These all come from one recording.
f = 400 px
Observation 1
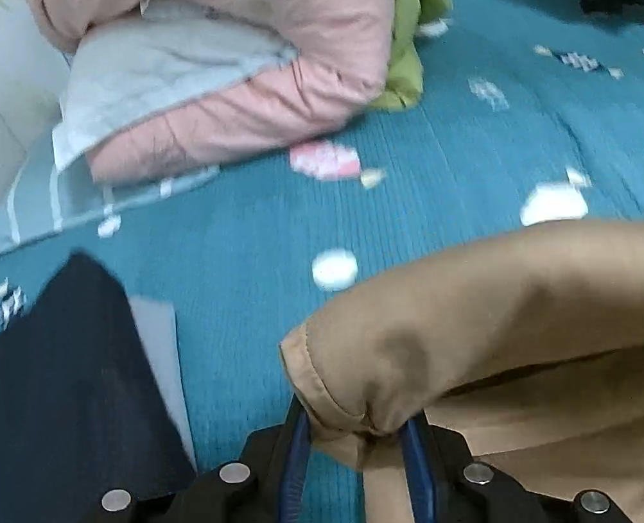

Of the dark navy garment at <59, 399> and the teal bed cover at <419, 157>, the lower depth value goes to the dark navy garment.
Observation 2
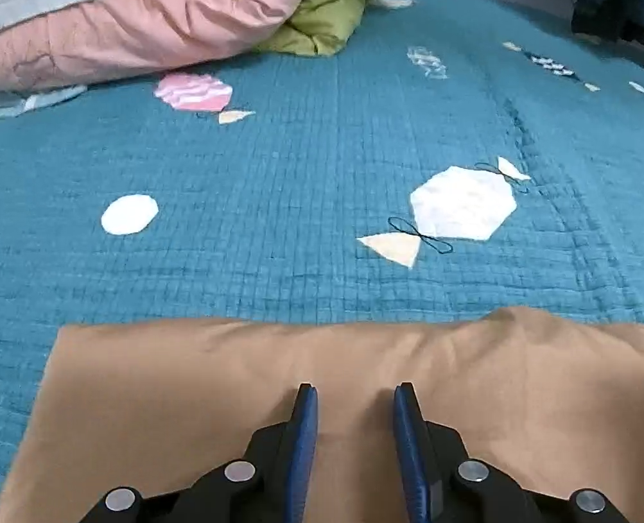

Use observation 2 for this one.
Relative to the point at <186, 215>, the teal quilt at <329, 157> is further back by 0.044 m.
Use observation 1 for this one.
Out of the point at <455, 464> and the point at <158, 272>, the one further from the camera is the point at <158, 272>.
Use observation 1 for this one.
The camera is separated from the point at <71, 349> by 0.255 m.
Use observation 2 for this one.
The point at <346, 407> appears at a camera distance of 0.118 m.
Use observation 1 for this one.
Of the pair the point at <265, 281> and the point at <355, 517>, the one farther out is the point at <265, 281>.
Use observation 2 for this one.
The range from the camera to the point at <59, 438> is 0.110 m.
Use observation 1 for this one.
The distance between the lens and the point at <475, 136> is 0.458 m.
